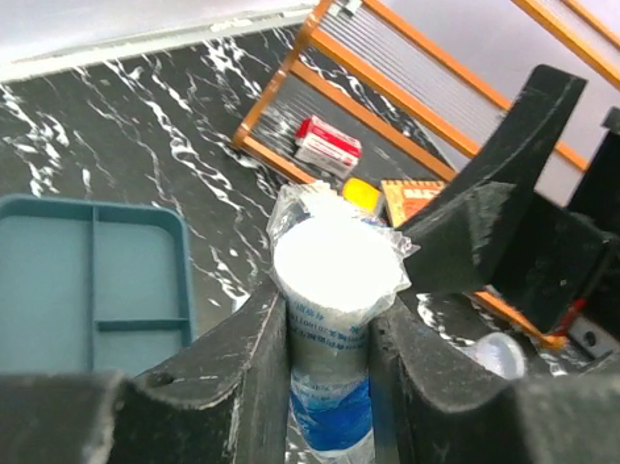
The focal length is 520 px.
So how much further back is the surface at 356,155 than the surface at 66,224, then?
It's 164 mm deeper.
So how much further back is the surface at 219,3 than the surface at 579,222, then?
It's 490 mm deeper.
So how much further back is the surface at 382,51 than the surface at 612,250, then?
It's 361 mm deeper.
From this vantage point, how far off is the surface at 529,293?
It's 211 mm away.
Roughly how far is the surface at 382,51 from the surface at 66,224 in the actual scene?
357 mm or so.
